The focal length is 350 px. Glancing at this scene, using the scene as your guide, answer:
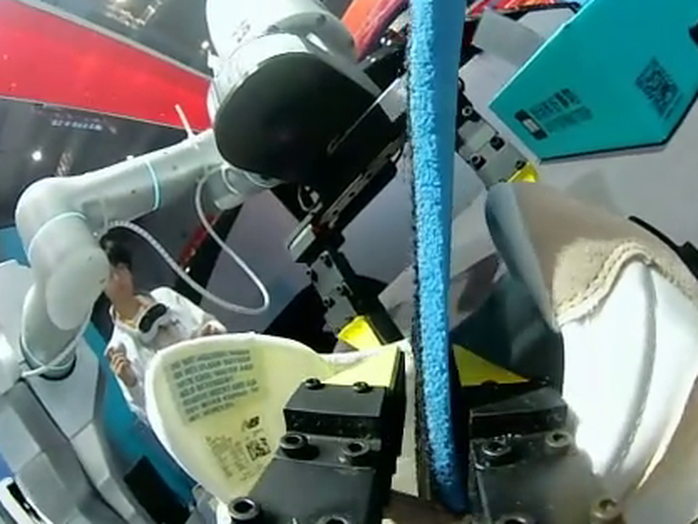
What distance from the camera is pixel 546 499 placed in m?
0.05

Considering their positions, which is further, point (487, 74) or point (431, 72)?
point (487, 74)

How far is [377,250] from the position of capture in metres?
2.68

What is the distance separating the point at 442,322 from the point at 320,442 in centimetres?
4.2

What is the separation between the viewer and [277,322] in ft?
9.31

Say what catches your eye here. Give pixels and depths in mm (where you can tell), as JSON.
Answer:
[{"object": "tongue", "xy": [243, 402]}, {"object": "insole", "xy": [436, 86], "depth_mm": 64}]

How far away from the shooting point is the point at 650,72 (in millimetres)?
191

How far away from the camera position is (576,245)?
6.9 centimetres

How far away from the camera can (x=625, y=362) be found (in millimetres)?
56

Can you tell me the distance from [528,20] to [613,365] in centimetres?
299.5

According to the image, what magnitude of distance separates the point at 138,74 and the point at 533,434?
6.19 meters

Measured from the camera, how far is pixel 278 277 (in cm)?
285.3

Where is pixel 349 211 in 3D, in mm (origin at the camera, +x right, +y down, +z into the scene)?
(0, -27, 194)

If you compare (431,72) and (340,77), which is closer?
(431,72)

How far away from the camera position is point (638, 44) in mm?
187

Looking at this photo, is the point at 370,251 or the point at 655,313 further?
the point at 370,251

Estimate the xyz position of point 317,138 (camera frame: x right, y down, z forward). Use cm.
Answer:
(-1.8, -6.2, 17.2)

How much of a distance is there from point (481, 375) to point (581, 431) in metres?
0.03
